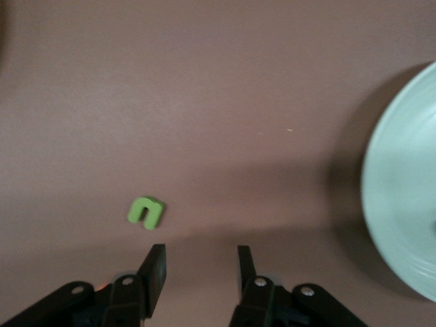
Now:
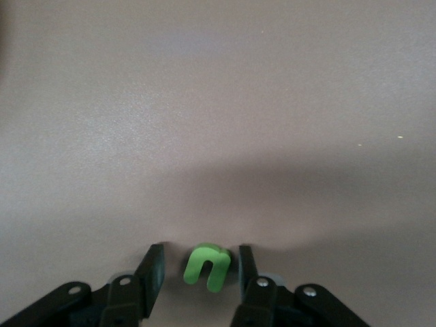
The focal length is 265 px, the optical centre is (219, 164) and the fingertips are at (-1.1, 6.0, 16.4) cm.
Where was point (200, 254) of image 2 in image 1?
[139, 202]
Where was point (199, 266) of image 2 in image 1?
[139, 211]
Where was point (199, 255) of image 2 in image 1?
[139, 202]
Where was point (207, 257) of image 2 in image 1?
[145, 205]
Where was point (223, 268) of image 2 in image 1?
[156, 212]
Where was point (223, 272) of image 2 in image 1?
[156, 215]
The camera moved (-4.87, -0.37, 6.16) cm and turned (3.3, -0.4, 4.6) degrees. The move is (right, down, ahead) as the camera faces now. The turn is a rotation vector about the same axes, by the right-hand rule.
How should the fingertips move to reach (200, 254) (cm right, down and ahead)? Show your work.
Same point in image 1: (139, 202)
Lens distortion: small
Without the rotation = (139, 202) rotated by (-3.3, 0.4, -4.6) degrees = (144, 224)
Disparity in x = 144 - 200 = -56 px
Pixels from centre = 144 - 219 = -75 px
Depth = (focal length · move right - pixels from centre · move ahead) / disparity = (265 · (-4.87) - (-75) · 6.16) / (-56) = (-1290.55 - (-462)) / (-56) = -828.55 / (-56) = 14.8 cm
Right of the camera = (x - centre x) · depth / focal length = (200 - 219) · 14.8 / 265 = -1.1 cm
Down from the camera = (y - centre y) · depth / focal length = (254 - 164) · 14.8 / 265 = 5.0 cm
Offset = (right, down, depth) - fingertips = (-1.1, 5.0, 14.8) - (-1.1, 6.0, 16.4) = (0.0, -1.0, -1.6) cm
If I closed now, would that point be between the fingertips? maybe
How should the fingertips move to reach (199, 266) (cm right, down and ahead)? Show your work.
Same point in image 1: (139, 211)
Lens distortion: small
Without the rotation = (139, 211) rotated by (-3.3, 0.4, -4.6) degrees = (145, 233)
Disparity in x = 145 - 199 = -54 px
Pixels from centre = 145 - 219 = -74 px
Depth = (focal length · move right - pixels from centre · move ahead) / disparity = (265 · (-4.87) - (-74) · 6.16) / (-54) = (-1290.55 - (-455.84)) / (-54) = -834.71 / (-54) = 15.5 cm
Right of the camera = (x - centre x) · depth / focal length = (199 - 219) · 15.5 / 265 = -1.2 cm
Down from the camera = (y - centre y) · depth / focal length = (266 - 164) · 15.5 / 265 = 6.0 cm
Offset = (right, down, depth) - fingertips = (-1.2, 6.0, 15.5) - (-1.1, 6.0, 16.4) = (-0.1, 0.0, -0.9) cm
If I closed now, would that point be between the fingertips? yes
